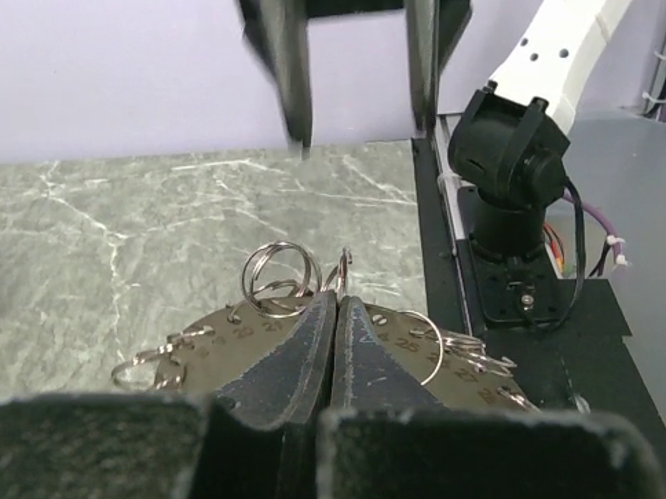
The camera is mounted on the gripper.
- greater camera distance (the point at column 441, row 215, the point at column 519, row 190): the point at column 441, row 215
- the point at column 299, row 252 depth: 54 centimeters
- the point at column 457, row 61 depth value: 68 centimeters
- distance the point at column 519, row 190 to the point at column 604, row 68: 38 centimeters
- the point at column 563, row 211 depth from viewpoint: 55 centimeters
- viewer distance to the point at column 604, row 68: 67 centimeters
